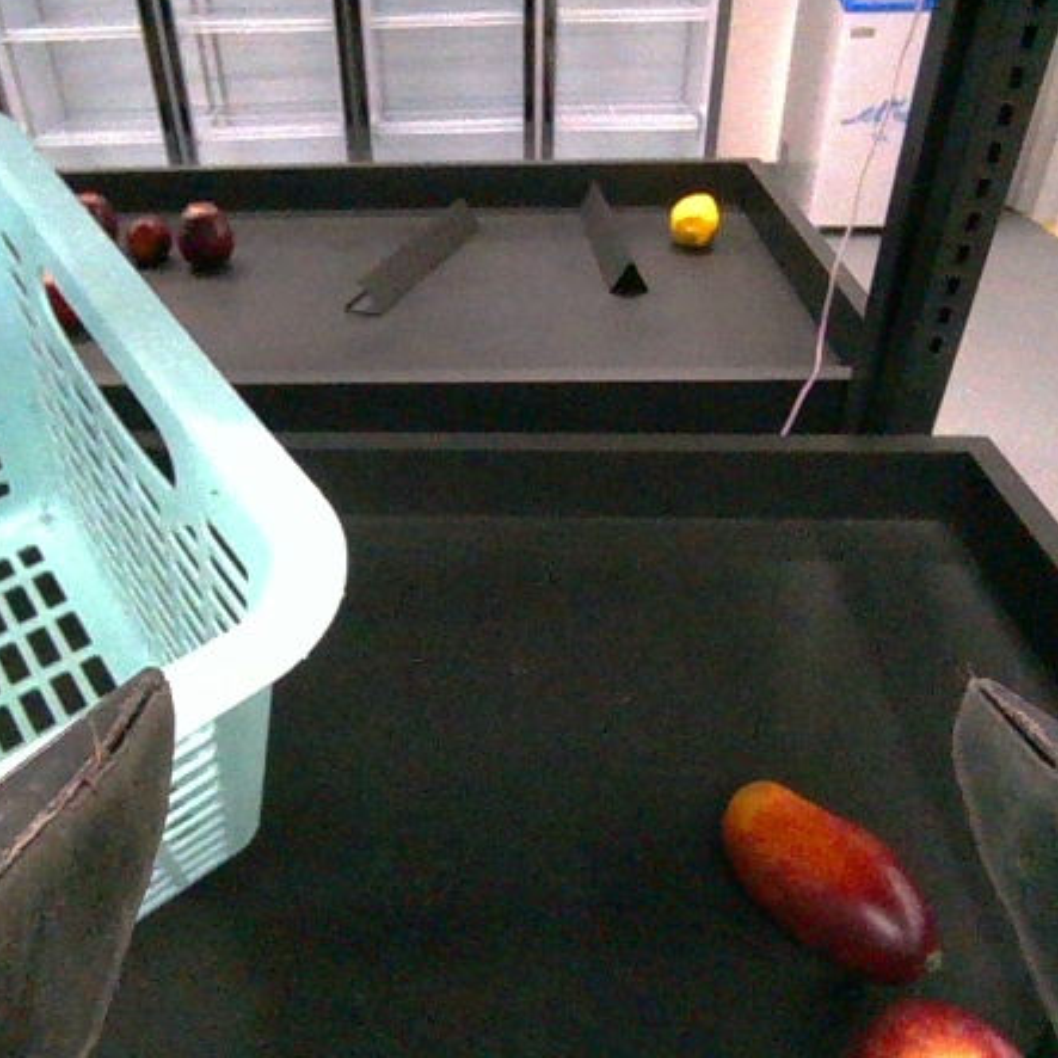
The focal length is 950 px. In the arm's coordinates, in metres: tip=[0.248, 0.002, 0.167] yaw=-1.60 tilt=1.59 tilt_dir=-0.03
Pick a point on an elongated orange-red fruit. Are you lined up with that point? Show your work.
Elongated orange-red fruit: pixel (825, 877)
Going straight down, the gripper lands: below the picture
Gap right in the picture ≈ 0.148 m
Gap up in the picture ≈ 0.246 m
Picture right, in the arm's axes = (cos(yaw), sin(yaw)) = (cos(-1.60), sin(-1.60)) = (-0.029, -1.000)
Picture up, in the arm's axes = (-sin(yaw), cos(yaw)) = (1.000, -0.029)
Move = gap right × picture right + gap up × picture up = 0.148 × (-0.029, -1.000) + 0.246 × (1.000, -0.029) = (0.242, -0.155) m
Target = tip + move = (0.248, 0.002) + (0.242, -0.155) = (0.490, -0.153) m
Length of the move = √(0.242² + (-0.155)²) = 0.287 m
Lined up (within 0.02 m)? 0.287 ≥ 0.02, so no
